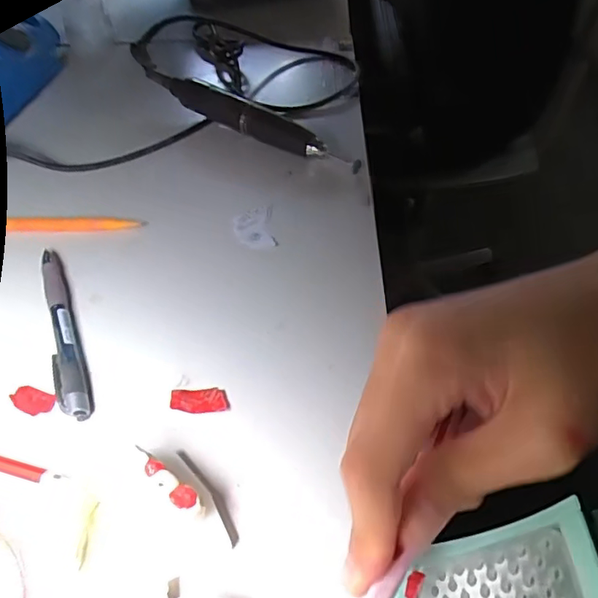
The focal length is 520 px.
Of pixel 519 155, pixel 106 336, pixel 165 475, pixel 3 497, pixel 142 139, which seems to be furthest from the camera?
pixel 519 155

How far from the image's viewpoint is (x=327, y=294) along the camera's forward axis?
317 mm

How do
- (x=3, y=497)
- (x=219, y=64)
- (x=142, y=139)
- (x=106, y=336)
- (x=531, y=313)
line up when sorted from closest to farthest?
(x=531, y=313) < (x=3, y=497) < (x=106, y=336) < (x=142, y=139) < (x=219, y=64)

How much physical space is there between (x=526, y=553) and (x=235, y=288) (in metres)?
0.212

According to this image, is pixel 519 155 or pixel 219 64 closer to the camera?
pixel 219 64

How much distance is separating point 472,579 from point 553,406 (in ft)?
0.240

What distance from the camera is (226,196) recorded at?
0.376 metres

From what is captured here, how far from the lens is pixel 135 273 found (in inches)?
13.36

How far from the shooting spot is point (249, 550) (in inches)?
8.75

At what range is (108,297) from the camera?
32.6 centimetres

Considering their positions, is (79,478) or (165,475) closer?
(165,475)

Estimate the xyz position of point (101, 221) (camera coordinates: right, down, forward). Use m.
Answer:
(-0.139, -0.055, 0.366)

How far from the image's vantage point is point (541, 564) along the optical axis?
169mm

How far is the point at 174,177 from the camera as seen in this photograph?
39.5 cm

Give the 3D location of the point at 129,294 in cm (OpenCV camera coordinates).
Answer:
(-10.7, -0.3, 32.9)

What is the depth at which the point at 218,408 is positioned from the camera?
268 mm

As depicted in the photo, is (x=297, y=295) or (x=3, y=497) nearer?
(x=3, y=497)

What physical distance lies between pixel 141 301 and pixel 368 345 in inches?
5.64

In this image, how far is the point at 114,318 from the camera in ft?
1.031

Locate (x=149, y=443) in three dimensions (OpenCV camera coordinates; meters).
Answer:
(-0.073, 0.070, 0.254)

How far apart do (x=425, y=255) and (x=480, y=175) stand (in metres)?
0.448

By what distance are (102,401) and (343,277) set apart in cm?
15.7

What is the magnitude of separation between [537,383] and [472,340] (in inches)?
0.91
